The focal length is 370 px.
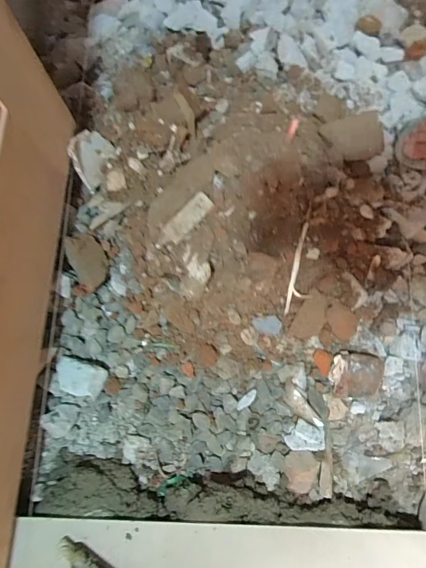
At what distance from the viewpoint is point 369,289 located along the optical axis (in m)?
0.688

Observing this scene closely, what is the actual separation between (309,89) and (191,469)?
78.7cm

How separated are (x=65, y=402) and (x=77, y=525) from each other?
188 millimetres

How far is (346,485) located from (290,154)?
23.13 inches

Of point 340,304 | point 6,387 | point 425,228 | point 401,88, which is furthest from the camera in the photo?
point 401,88

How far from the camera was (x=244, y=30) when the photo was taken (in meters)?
0.809

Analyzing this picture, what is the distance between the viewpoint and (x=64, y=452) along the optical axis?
622mm

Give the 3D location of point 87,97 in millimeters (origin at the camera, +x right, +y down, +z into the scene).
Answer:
(-263, -391, 770)

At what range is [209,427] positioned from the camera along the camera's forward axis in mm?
639

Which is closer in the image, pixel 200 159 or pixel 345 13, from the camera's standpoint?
pixel 200 159

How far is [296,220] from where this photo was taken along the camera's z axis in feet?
2.060

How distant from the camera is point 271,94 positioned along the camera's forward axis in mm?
770

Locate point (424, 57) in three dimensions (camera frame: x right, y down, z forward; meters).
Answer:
(0.464, -0.495, 0.805)

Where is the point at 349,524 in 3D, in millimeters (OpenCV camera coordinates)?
(210, 368, 564)

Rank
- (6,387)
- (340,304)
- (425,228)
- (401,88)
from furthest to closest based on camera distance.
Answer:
(401,88) > (425,228) > (340,304) > (6,387)

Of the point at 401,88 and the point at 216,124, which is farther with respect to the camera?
the point at 401,88

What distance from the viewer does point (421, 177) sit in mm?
734

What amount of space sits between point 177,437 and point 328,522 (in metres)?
0.269

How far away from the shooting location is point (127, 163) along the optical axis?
0.704 m

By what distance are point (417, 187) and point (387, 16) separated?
40.6 cm

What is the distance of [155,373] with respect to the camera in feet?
2.115

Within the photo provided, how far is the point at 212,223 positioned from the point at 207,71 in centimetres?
39.3

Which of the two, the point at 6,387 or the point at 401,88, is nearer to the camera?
the point at 6,387
